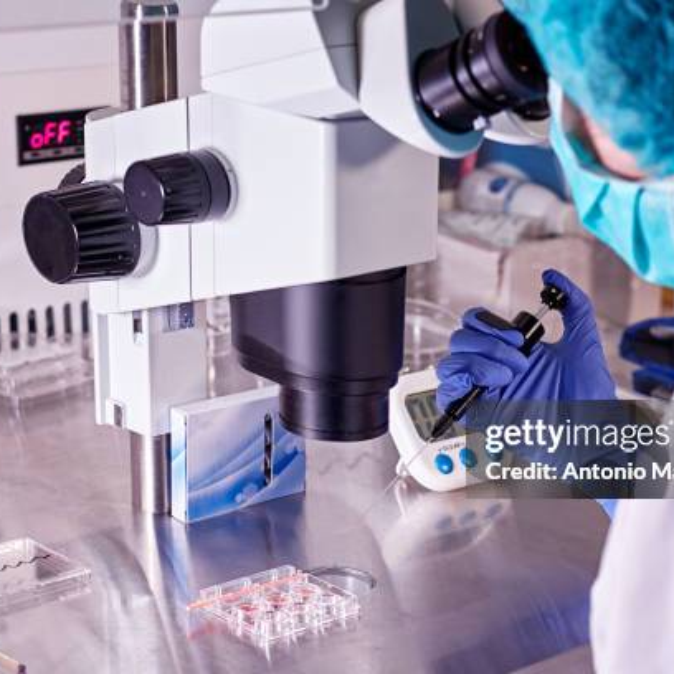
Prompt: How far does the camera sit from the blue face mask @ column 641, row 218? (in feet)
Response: 4.2

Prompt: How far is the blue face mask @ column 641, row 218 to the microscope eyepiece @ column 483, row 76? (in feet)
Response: 0.4

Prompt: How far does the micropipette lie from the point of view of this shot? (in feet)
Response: 5.1

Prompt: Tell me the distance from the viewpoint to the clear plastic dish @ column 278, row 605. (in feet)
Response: 4.8

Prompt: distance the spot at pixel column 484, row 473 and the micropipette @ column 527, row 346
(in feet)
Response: 0.5

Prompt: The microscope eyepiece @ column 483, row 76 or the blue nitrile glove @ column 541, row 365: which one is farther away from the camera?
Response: blue nitrile glove

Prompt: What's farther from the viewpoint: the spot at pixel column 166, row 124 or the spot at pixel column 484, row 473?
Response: spot at pixel column 484, row 473

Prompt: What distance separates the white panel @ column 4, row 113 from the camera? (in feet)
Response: 5.7

